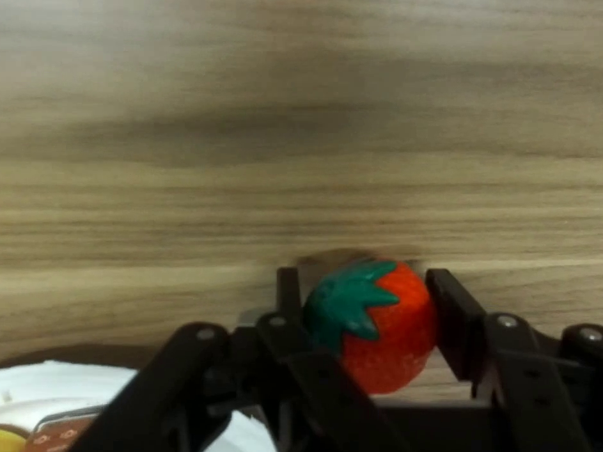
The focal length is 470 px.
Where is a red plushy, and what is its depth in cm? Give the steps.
Location: (389, 333)
Opposite edges: (329, 273), (425, 364)
Size in pixels = √((425 − 329)² + (364 − 273)²) = 132 px
Physical size ≈ 4.1 cm
Distance = focal length × physical size ÷ size in pixels = 470 × 4.1 ÷ 132 = 14.6 cm
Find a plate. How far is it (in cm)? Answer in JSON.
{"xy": [28, 379], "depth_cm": 17.3}
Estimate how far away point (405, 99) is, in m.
0.156
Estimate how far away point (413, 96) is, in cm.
15.5
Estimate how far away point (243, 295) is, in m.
0.184
